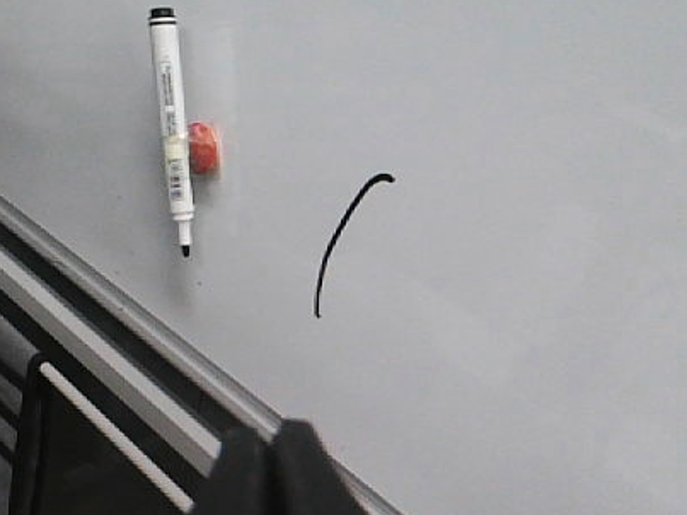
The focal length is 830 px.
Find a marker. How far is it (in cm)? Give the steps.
Position in the image: (162, 23)
Endpoints: (161, 10), (187, 255)
Size in the image = sqrt((187 - 161)^2 + (255 - 10)^2) = 246 px
Real size ≈ 13.2 cm
Distance = focal length * real size / size in the image = 830 * 13.2 / 246 = 44.5 cm
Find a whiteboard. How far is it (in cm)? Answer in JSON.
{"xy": [558, 353], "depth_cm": 33.7}
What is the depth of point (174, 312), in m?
0.512
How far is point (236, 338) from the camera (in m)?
0.474
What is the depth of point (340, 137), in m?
0.399
